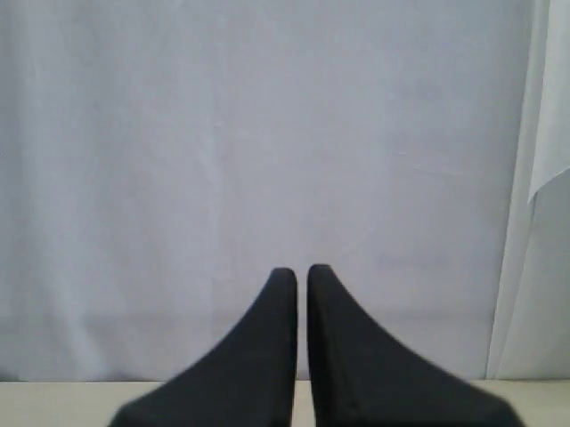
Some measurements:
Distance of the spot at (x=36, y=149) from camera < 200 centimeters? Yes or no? Yes.
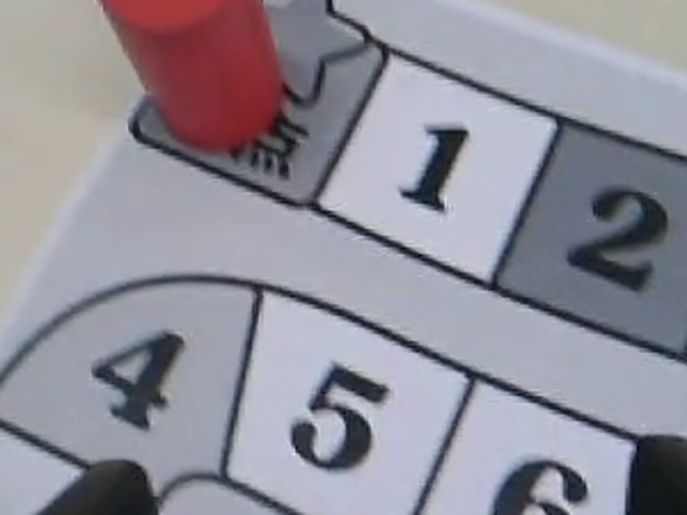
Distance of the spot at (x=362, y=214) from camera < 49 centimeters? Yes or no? Yes.
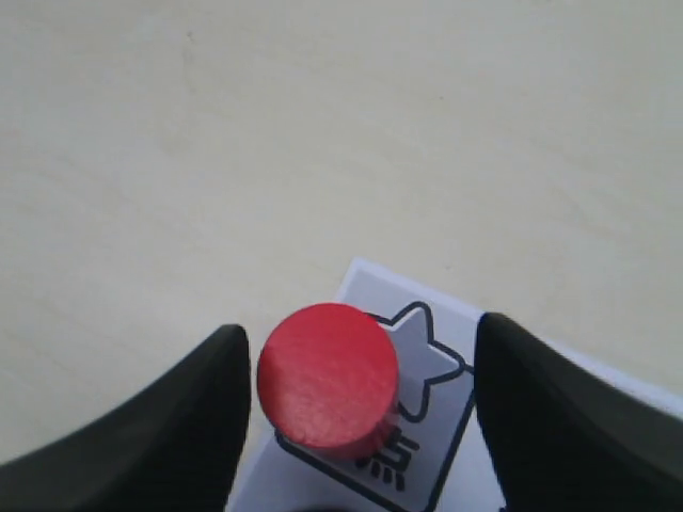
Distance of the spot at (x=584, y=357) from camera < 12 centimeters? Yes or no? No.
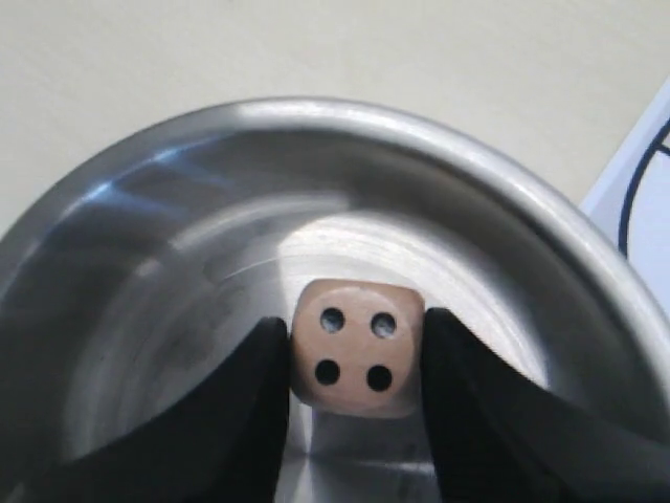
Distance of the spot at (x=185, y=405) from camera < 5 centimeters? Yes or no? No.
